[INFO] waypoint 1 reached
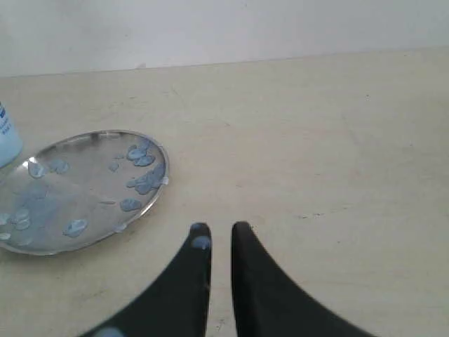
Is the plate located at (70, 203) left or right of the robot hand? Left, as far as I can tell.
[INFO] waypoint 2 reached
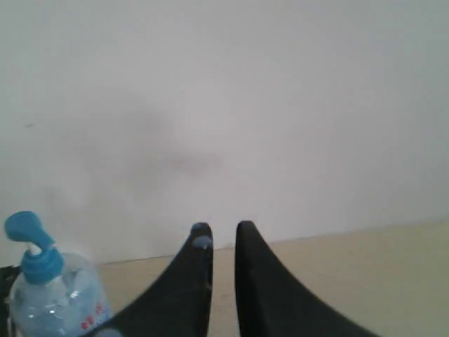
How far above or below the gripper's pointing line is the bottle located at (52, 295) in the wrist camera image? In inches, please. Looks like 6.2 inches down.
